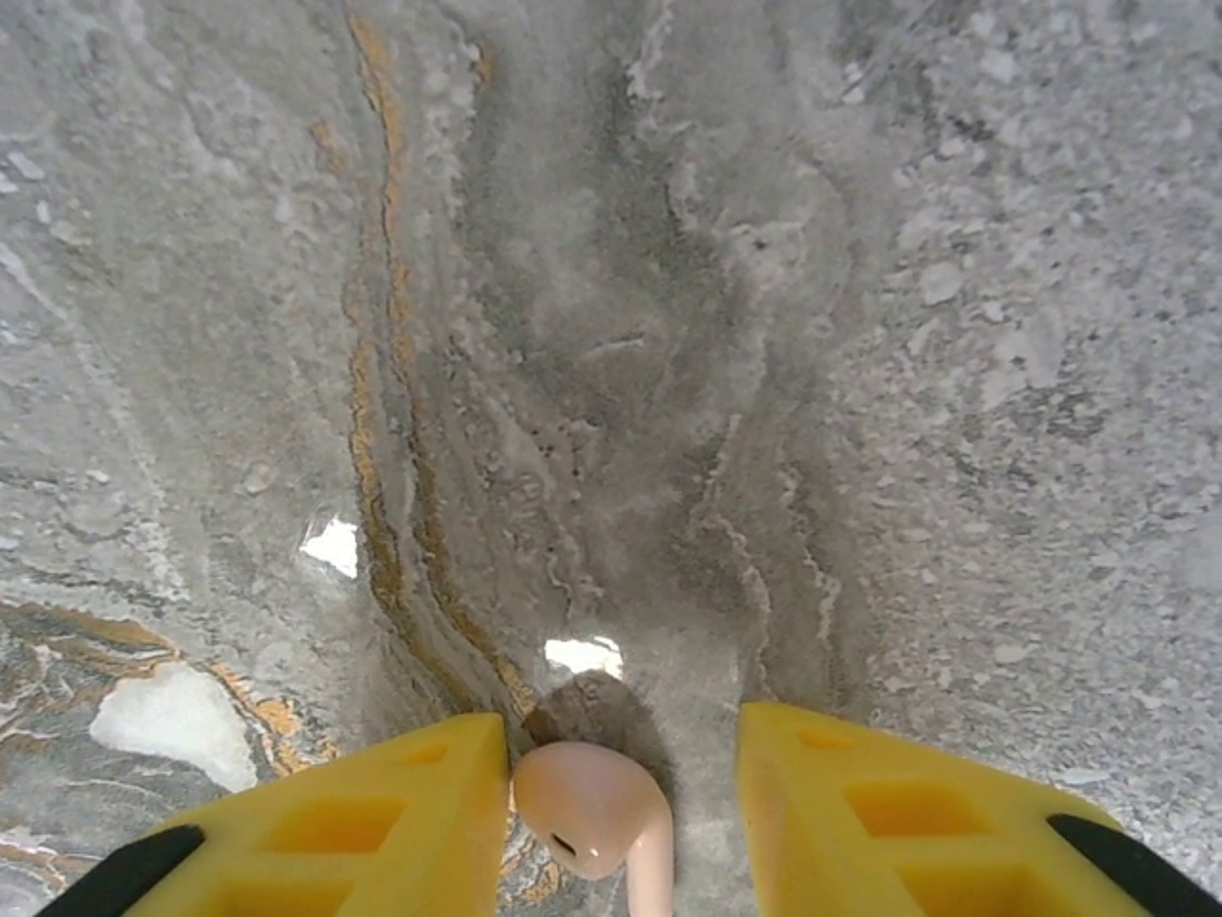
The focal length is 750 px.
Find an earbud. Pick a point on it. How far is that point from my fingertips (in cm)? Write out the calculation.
Where the fingertips would meet: pixel (621, 741), depth ≈ 9.3 cm
Earbud: pixel (587, 801), depth ≈ 8.6 cm
Ahead = object depth - fingertip depth = 8.6 - 9.3 = -0.7 cm
Right of the fingertips ≈ -0.4 cm
Down from the fingertips ≈ 0.4 cm
Total distance = √(ahead² + right² + down²) = √((-0.7)² + (-0.4)² + 0.4²) = 0.9 cm
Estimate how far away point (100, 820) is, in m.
0.099
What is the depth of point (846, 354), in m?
0.075
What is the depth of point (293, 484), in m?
0.081
